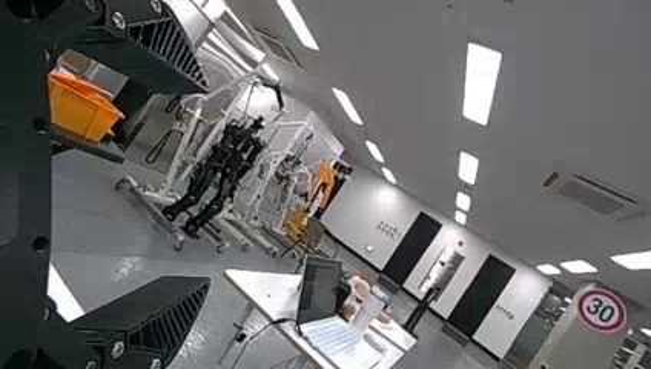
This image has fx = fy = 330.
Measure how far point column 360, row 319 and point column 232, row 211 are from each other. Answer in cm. 376.7 centimetres
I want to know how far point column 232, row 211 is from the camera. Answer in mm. 4893 millimetres
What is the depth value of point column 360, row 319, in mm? 1474 millimetres
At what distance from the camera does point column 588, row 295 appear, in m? 3.796 metres
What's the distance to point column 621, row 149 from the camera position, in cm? 268.1 centimetres
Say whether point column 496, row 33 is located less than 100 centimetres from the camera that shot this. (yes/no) no
